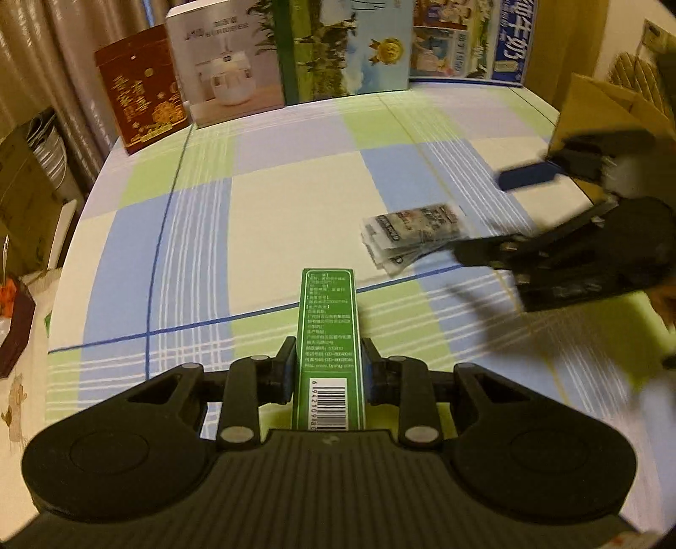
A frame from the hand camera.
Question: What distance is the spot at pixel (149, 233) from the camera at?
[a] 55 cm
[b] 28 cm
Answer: b

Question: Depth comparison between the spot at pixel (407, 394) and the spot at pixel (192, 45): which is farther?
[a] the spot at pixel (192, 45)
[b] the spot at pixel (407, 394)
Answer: a

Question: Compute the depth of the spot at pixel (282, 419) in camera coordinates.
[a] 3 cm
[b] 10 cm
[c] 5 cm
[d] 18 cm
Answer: d

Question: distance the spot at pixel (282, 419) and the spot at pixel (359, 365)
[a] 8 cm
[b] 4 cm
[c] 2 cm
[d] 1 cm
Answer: a

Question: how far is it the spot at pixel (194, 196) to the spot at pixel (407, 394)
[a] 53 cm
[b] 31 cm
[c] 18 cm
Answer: b

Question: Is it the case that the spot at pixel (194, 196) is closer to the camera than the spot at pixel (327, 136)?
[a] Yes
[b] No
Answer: a

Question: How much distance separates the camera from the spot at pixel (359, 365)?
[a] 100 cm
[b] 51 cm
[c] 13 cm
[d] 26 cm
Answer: c

